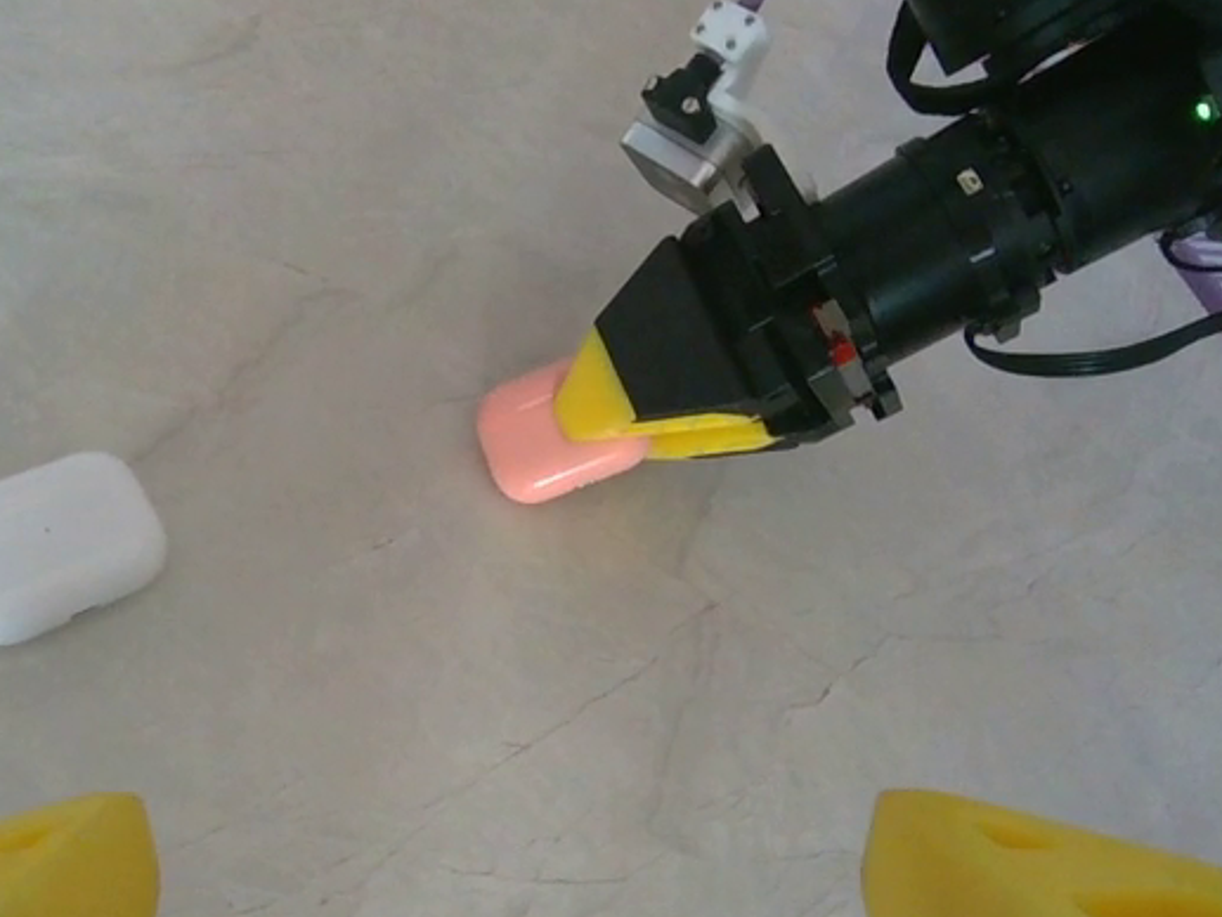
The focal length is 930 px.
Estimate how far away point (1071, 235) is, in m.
0.251
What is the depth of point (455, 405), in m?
0.347
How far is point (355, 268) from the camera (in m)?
0.360
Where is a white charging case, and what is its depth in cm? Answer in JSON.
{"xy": [29, 549], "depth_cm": 24.9}
